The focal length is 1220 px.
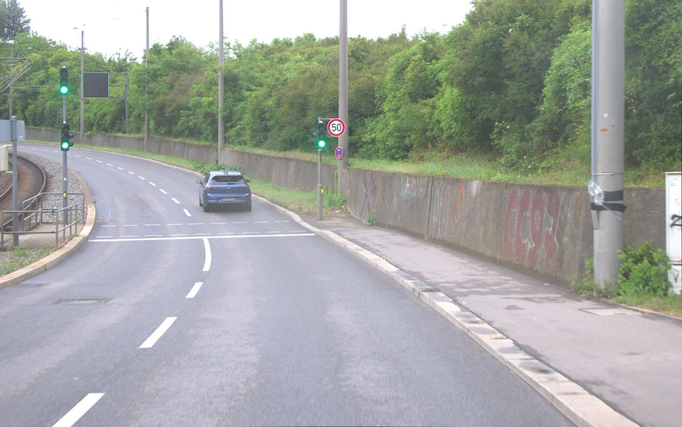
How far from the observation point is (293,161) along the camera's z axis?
54.1 meters

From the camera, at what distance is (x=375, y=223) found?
35614mm

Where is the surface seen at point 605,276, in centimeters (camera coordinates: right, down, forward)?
(344, 86, 1572)

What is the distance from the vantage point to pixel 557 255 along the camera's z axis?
1809 cm

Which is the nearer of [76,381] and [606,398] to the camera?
[606,398]

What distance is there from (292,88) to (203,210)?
11479 mm

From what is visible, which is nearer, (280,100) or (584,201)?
(584,201)

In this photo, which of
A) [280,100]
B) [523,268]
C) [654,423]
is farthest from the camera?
[280,100]

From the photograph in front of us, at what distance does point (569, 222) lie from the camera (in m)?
17.5

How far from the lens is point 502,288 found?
17.0 m

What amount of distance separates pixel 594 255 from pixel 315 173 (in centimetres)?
3404

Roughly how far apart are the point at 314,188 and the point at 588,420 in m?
41.2

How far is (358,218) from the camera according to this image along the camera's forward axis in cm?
3876

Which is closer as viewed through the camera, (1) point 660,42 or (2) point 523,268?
(1) point 660,42

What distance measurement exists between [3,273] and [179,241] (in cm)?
972

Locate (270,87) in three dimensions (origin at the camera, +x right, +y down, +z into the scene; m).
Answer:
(-3.51, -6.22, 62.46)

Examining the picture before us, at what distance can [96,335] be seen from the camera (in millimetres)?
13275

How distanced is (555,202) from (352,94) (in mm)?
25445

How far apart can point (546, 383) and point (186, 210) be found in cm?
3498

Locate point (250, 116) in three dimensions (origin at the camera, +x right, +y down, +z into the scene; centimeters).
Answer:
(-512, -535, 7111)

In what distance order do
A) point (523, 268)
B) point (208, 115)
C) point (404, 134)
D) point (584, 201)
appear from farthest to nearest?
point (208, 115), point (404, 134), point (523, 268), point (584, 201)

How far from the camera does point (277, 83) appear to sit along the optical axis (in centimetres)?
6247

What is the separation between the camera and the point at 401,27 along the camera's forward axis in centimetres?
5492
